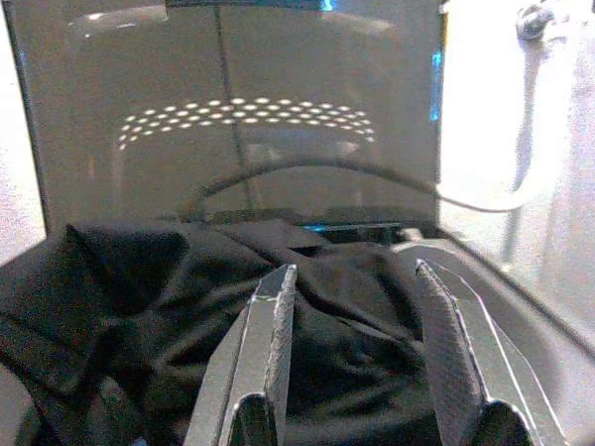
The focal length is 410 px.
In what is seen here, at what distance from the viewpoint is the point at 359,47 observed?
1.439 feet

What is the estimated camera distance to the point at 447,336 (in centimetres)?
8.4

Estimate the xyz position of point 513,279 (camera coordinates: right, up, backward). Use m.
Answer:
(0.191, -0.051, -0.352)

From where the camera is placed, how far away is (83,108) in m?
0.41

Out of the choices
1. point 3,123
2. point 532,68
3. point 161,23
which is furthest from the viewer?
point 532,68

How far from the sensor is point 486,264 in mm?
391

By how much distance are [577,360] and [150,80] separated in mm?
441

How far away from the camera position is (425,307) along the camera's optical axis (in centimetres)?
10.2

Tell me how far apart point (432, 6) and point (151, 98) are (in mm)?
319

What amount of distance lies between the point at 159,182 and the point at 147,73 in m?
0.11

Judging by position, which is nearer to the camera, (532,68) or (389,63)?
(389,63)

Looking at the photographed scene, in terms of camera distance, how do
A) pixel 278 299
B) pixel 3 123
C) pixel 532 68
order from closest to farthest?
pixel 278 299 → pixel 3 123 → pixel 532 68

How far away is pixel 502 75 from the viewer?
2.172ft

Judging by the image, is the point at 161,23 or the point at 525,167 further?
the point at 525,167

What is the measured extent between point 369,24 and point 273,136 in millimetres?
159

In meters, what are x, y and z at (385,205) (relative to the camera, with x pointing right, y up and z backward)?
(0.108, 0.021, -0.493)

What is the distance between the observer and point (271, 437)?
0.07 metres

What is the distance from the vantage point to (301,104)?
0.45m

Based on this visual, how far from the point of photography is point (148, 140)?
433 mm

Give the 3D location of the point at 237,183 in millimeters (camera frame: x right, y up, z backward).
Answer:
(-69, 45, -462)

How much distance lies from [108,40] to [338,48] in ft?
0.77

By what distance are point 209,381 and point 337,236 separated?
40.0 cm

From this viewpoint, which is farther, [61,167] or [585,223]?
[585,223]
